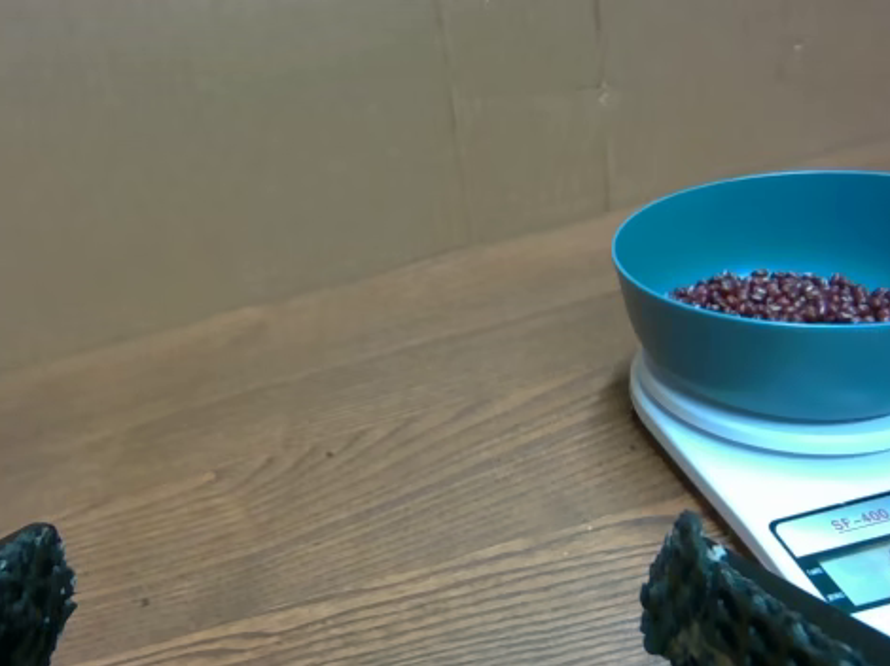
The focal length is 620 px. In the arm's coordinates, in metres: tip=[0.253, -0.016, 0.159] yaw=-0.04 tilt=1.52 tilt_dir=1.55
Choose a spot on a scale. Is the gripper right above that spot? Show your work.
Scale: pixel (843, 498)
Where the gripper would land: below the picture
Error right in the picture ≈ 0.169 m
Error up in the picture ≈ 0.123 m
Picture right, in the arm's axes = (cos(yaw), sin(yaw)) = (cos(-0.04), sin(-0.04)) = (0.999, -0.040)
Picture up, in the arm's axes = (-sin(yaw), cos(yaw)) = (0.040, 0.999)
Move = error right × picture right + error up × picture up = 0.169 × (0.999, -0.040) + 0.123 × (0.040, 0.999) = (0.174, 0.116) m
New position = tip + move = (0.253, -0.016) + (0.174, 0.116) = (0.427, 0.100) m
Distance to move = √(0.174² + 0.116²) = 0.209 m
Lined up (within 0.02 m)? 0.209 ≥ 0.02, so no
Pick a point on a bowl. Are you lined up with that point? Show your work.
Bowl: pixel (868, 226)
Where the gripper would land: below the picture
Error right in the picture ≈ 0.253 m
Error up in the picture ≈ 0.250 m
Picture right, in the arm's axes = (cos(yaw), sin(yaw)) = (cos(-0.04), sin(-0.04)) = (0.999, -0.040)
Picture up, in the arm's axes = (-sin(yaw), cos(yaw)) = (0.040, 0.999)
Move = error right × picture right + error up × picture up = 0.253 × (0.999, -0.040) + 0.250 × (0.040, 0.999) = (0.263, 0.240) m
New position = tip + move = (0.253, -0.016) + (0.263, 0.240) = (0.516, 0.224) m
Distance to move = √(0.263² + 0.240²) = 0.356 m
Lined up (within 0.02 m)? 0.356 ≥ 0.02, so no
